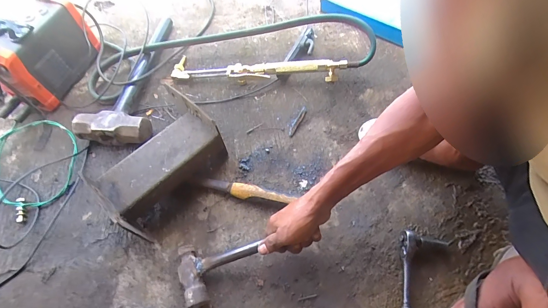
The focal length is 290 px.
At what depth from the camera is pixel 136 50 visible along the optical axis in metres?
0.720

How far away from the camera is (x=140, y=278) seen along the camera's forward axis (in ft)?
1.752

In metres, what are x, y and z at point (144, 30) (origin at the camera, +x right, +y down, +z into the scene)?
(-0.373, -0.357, 0.829)

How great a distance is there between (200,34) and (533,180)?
80.1 cm

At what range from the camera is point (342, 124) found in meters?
0.654

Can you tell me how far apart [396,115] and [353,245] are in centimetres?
26.8

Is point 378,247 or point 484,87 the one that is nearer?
point 484,87

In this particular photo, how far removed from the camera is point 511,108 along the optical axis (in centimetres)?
35.7

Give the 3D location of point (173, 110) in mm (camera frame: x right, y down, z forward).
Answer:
(-248, -108, 710)

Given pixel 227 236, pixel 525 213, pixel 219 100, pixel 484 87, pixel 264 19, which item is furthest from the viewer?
pixel 264 19

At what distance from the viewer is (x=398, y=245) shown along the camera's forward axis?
53.2 centimetres

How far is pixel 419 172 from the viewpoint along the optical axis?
58.9 centimetres

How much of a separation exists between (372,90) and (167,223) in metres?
0.548

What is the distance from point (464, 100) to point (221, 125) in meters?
0.471

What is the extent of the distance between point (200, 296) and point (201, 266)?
0.048 metres

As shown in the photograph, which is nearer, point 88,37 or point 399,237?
point 399,237

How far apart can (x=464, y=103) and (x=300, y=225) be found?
272 millimetres

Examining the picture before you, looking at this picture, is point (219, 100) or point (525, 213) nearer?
point (525, 213)

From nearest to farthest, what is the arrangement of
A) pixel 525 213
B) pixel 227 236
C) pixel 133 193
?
pixel 525 213 → pixel 133 193 → pixel 227 236

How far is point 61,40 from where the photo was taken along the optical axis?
679 millimetres

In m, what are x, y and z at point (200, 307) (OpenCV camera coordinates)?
(-0.129, 0.270, 0.507)

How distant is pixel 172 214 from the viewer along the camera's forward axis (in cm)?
58.8

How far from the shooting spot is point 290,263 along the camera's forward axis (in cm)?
53.5
